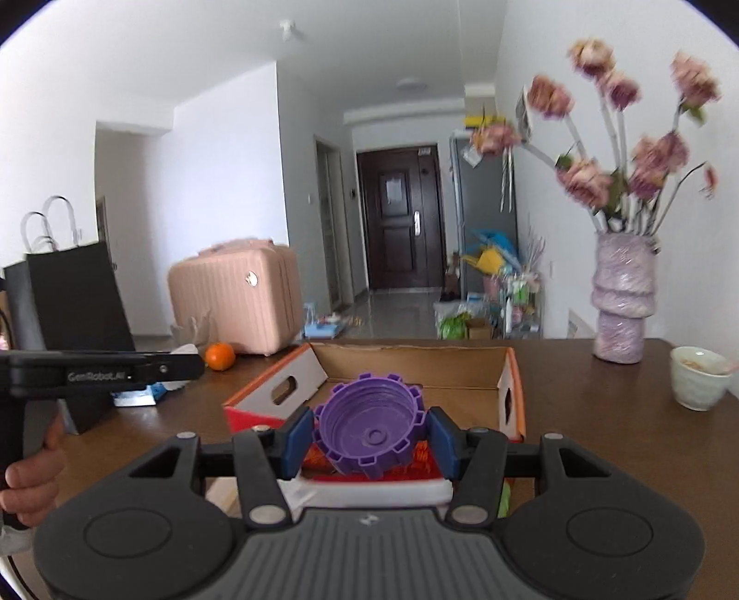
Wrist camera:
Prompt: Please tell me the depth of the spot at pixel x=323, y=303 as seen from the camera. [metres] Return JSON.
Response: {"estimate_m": 3.61}

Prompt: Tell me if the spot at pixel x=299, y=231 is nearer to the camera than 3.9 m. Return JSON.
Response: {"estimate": true}

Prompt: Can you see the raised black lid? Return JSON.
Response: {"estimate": false}

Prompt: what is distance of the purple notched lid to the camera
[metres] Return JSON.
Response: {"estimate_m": 0.14}

